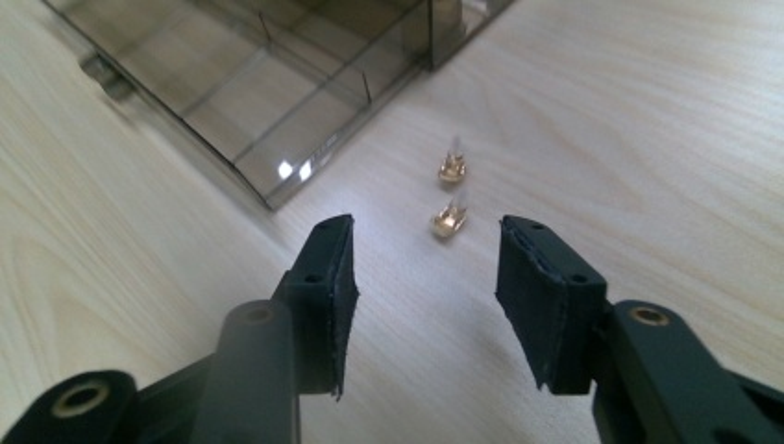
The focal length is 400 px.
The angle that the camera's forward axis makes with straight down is 29 deg.
